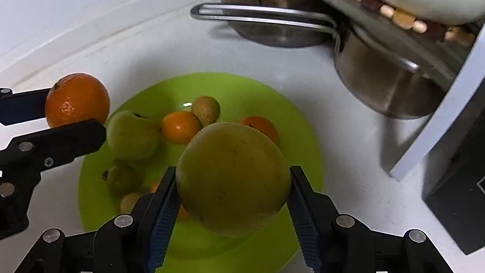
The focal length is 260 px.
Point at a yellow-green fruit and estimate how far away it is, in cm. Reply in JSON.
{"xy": [233, 176], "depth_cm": 9.0}
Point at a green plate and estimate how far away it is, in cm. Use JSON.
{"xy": [205, 264], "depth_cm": 16.0}
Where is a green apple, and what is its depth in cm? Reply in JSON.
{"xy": [133, 136], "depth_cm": 20.2}
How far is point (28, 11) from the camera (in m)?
0.297
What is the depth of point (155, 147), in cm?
21.7
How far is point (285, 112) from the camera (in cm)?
23.5
